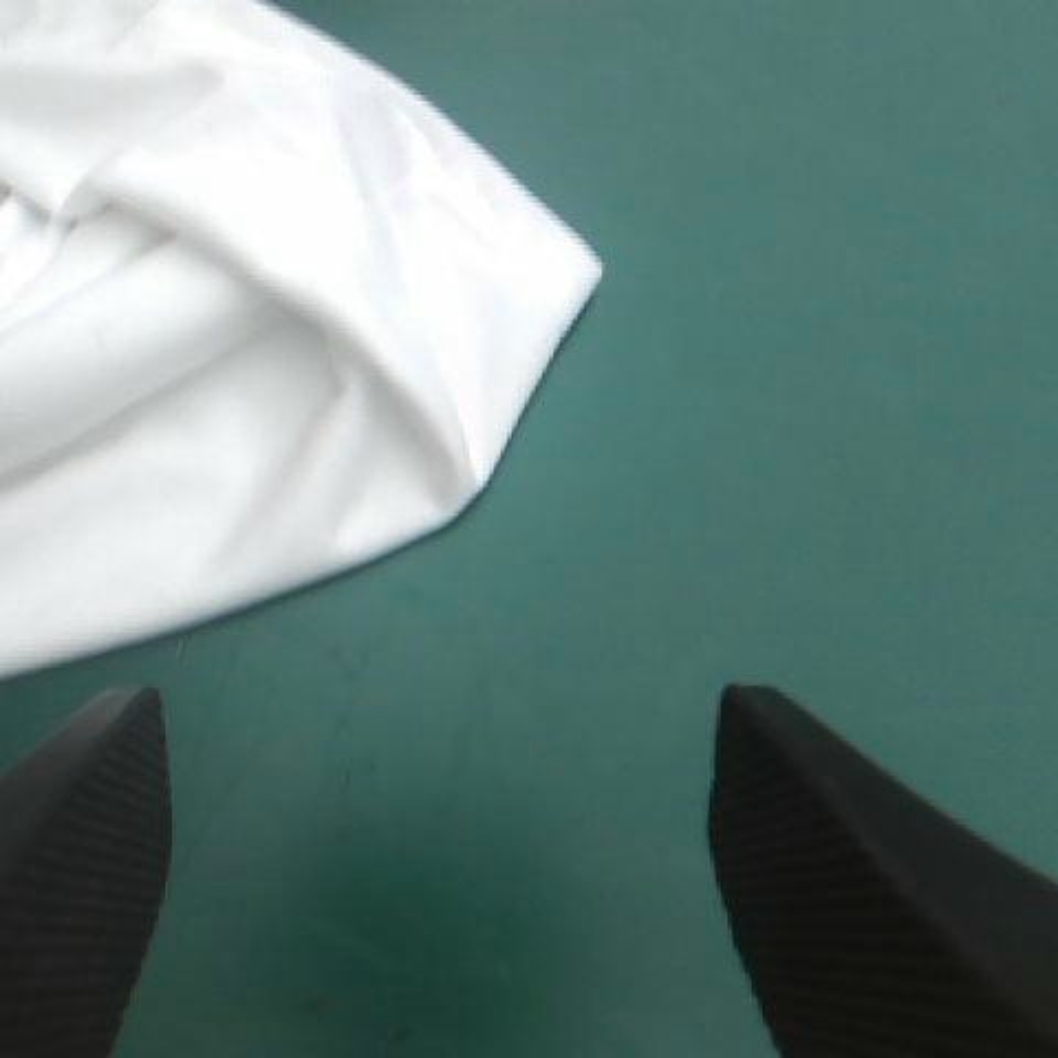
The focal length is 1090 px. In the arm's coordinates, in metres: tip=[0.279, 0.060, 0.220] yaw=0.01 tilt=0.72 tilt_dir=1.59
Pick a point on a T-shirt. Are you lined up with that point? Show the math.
T-shirt: at (49, 331)
Spot straight below the gripper: (422, 825)
Offset right in the image ≈ -0.090 m
Offset up in the image ≈ 0.108 m
Image right, in the arm's axes = (cos(yaw), sin(yaw)) = (cos(0.01), sin(0.01)) = (1.000, 0.010)
Image up, in the arm's axes = (-sin(yaw), cos(yaw)) = (-0.010, 1.000)
Move = offset right · image right + offset up · image up = -0.090 · (1.000, 0.010) + 0.108 · (-0.010, 1.000) = (-0.091, 0.107) m
Target = tip + move = (0.279, 0.060) + (-0.091, 0.107) = (0.188, 0.167) m
Distance to move = √((-0.091)² + 0.107²) = 0.140 m
Lined up (within 0.02 m)? 0.140 ≥ 0.02, so no
